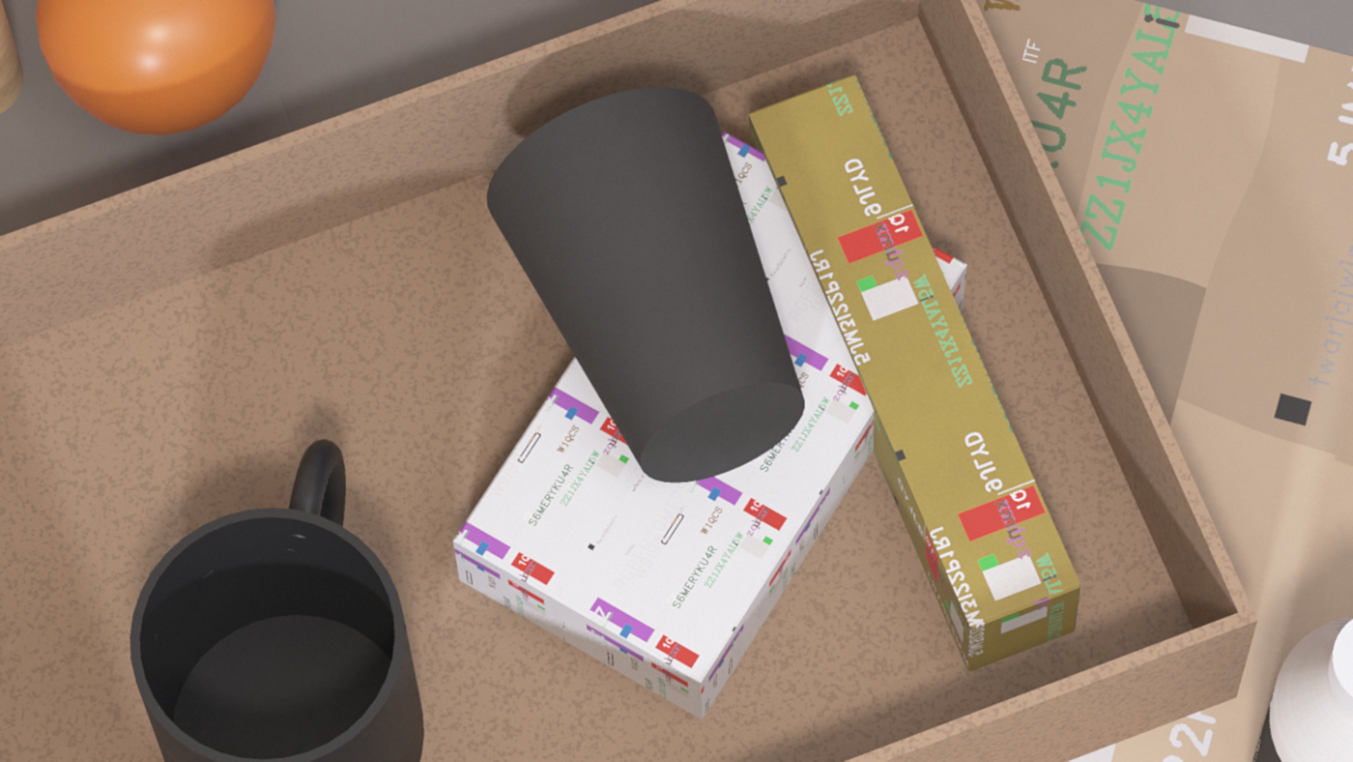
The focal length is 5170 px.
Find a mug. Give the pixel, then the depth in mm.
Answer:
[277,637], 1638 mm

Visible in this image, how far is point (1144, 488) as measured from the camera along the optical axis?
64.31 inches

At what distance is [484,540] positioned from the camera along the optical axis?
161.2cm

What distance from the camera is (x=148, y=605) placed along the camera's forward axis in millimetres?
1550

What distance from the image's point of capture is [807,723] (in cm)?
162.9

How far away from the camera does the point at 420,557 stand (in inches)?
65.01

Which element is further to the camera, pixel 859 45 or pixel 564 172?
pixel 859 45

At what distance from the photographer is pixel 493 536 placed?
161.2 cm

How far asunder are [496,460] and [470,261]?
70 mm

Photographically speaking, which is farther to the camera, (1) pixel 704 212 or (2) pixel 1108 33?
(2) pixel 1108 33

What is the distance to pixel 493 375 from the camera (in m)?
1.674

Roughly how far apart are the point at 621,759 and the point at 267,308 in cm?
19.3

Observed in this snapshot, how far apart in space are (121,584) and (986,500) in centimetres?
27.8

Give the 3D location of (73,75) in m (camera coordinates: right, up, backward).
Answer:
(-0.194, 0.098, -1.665)

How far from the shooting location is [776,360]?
1585 millimetres

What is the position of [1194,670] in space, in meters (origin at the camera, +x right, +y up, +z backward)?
(0.159, -0.089, -1.587)
